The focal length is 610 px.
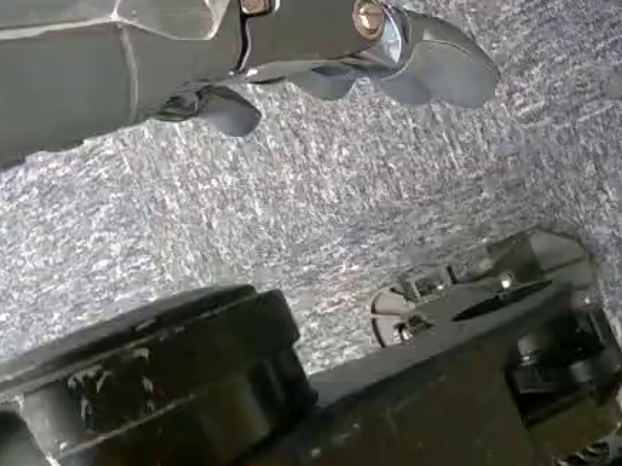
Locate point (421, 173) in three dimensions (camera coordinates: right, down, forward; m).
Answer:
(0.096, -0.052, 0.528)

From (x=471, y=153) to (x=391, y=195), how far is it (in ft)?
0.261

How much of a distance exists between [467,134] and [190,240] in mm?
308

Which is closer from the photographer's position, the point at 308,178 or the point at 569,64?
the point at 569,64

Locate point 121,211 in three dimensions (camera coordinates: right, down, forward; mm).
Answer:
(-209, -23, 688)

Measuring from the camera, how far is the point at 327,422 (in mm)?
133

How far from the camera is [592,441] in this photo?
0.554ft

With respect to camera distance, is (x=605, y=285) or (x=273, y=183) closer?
(x=605, y=285)

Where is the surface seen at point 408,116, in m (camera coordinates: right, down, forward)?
(0.084, -0.101, 0.526)

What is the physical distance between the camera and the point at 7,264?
30.83 inches

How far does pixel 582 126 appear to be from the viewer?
0.465 m

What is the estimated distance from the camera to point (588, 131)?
46.4cm

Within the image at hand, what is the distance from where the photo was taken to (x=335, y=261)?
57.8 cm

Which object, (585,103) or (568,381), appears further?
(585,103)

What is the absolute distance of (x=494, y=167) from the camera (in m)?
0.499

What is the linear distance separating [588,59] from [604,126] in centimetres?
5.2

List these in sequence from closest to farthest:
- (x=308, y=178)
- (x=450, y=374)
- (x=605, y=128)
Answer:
(x=450, y=374), (x=605, y=128), (x=308, y=178)

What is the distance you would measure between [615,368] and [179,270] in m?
0.535

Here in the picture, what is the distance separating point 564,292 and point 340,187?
38.0 centimetres

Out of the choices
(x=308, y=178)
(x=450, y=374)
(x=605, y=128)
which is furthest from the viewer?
(x=308, y=178)

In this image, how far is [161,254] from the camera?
2.203 ft

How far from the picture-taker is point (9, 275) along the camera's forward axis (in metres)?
0.786

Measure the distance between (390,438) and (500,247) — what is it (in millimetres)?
390
